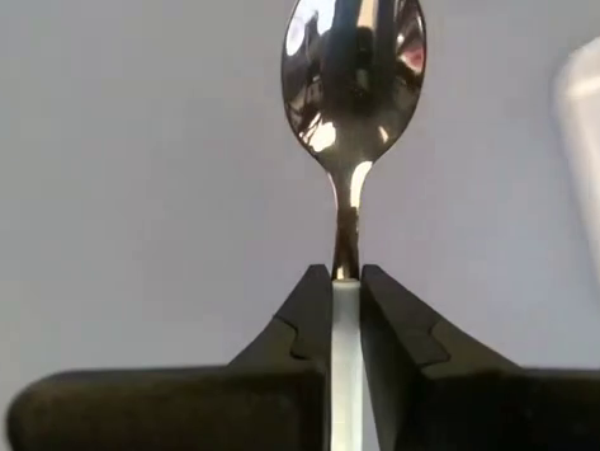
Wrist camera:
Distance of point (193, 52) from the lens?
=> 17.5 centimetres, roughly.
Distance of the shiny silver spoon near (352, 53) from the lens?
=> 8.9 centimetres, roughly.
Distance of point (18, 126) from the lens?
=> 16.5 centimetres, roughly.
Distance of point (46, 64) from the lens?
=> 16.4 centimetres, roughly.
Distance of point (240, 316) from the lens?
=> 19.2 centimetres, roughly.
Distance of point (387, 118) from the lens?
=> 9.4 centimetres, roughly.
